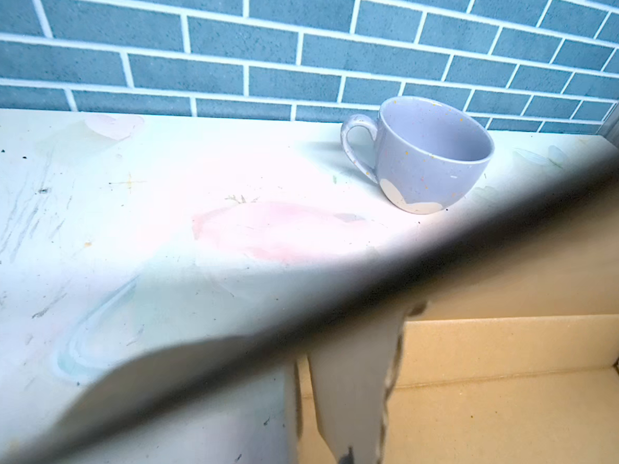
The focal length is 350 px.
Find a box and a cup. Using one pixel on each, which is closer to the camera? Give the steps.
Box: at (532, 457), depth ≈ 22.3 cm
Cup: at (413, 153), depth ≈ 31.8 cm
Depths: 22.3 < 31.8
Closer to the camera: box
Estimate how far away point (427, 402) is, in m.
0.231
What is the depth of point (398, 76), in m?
0.499
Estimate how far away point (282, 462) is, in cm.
19.4
